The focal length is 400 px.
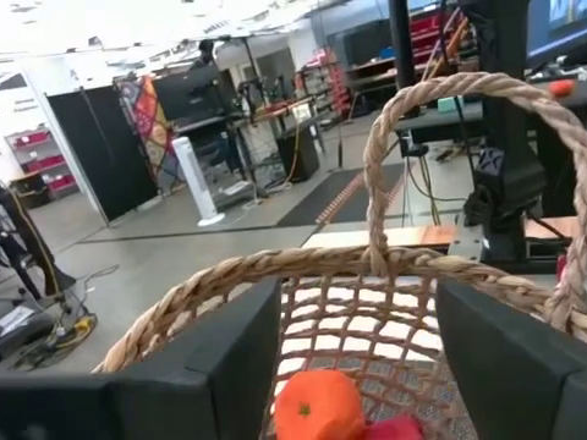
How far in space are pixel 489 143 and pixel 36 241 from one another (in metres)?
3.13

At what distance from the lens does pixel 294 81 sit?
485.9 centimetres

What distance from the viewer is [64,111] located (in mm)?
4439

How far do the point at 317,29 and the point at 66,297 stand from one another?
3.86 meters

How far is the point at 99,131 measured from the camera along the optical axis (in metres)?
4.68

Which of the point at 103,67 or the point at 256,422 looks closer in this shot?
the point at 256,422

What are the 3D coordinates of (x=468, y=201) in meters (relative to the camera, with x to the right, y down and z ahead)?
(0.254, -0.027, 0.555)

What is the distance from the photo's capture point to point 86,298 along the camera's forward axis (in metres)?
3.19

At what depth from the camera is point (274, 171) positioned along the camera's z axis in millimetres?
4725

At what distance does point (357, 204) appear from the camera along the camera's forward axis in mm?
3327

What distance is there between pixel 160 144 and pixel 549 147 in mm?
4828

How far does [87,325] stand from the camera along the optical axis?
2741 millimetres

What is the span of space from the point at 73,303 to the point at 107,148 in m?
2.35

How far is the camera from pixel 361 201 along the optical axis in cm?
339.2

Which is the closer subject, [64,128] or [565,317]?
[565,317]

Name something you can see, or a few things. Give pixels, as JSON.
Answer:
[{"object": "loop handle", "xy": [479, 147]}]

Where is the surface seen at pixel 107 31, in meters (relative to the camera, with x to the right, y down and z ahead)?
(-2.054, -2.093, 4.544)

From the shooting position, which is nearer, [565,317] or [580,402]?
[580,402]
